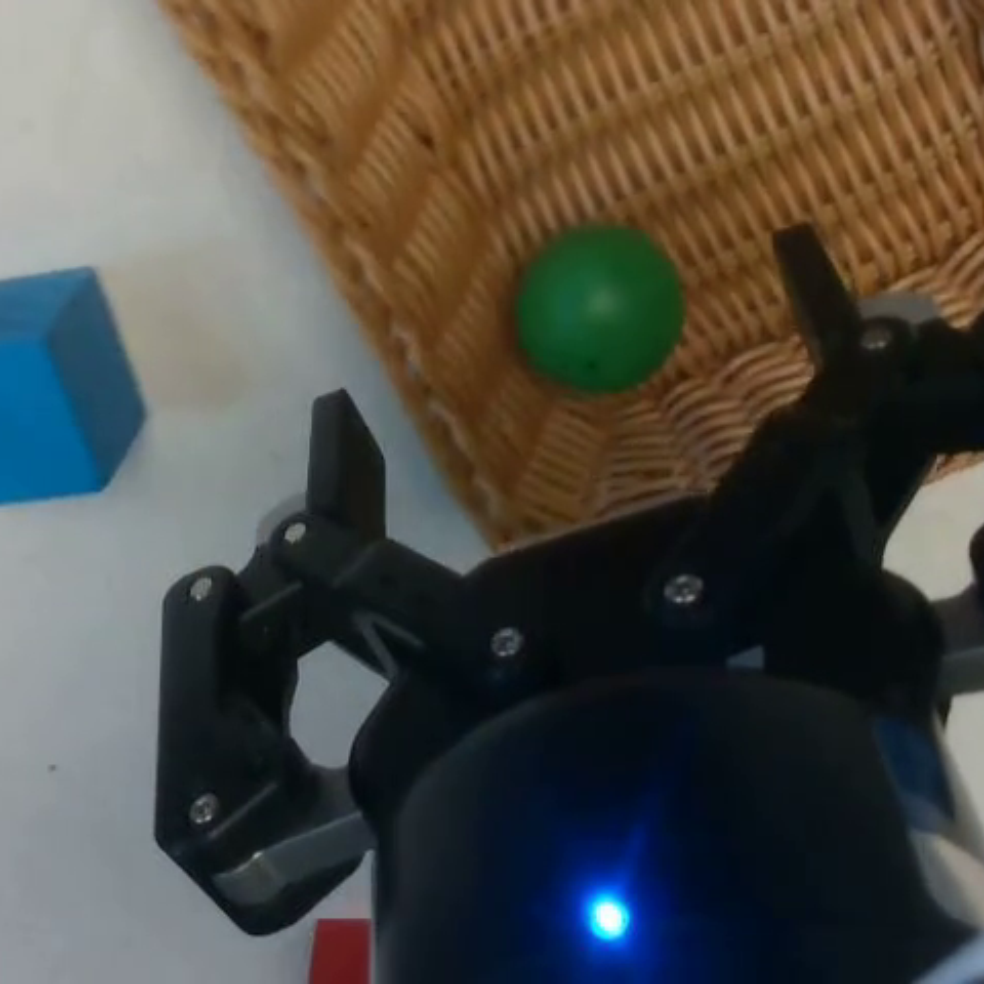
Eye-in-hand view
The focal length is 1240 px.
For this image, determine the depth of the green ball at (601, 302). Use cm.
32.0 cm
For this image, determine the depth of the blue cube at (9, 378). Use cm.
33.6 cm
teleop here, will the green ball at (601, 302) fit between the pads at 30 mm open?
nope
